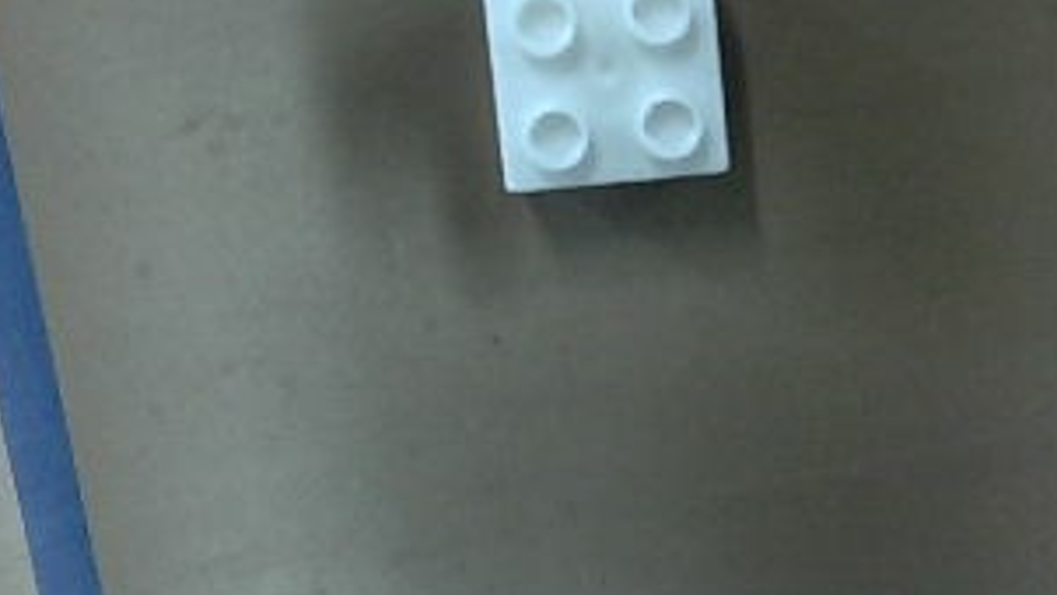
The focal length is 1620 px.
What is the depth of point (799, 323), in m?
0.250
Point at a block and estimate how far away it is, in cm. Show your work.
Pixel: (610, 68)
Opposite edges: (494, 81), (720, 55)
Size in the image = √((720 - 494)² + (81 - 55)²) = 227 px
Real size ≈ 3.1 cm
Distance from the camera = focal length × real size / size in the image = 1620 × 3.1 / 227 = 22.1 cm
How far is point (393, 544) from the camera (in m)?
0.255
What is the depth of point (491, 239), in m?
0.248
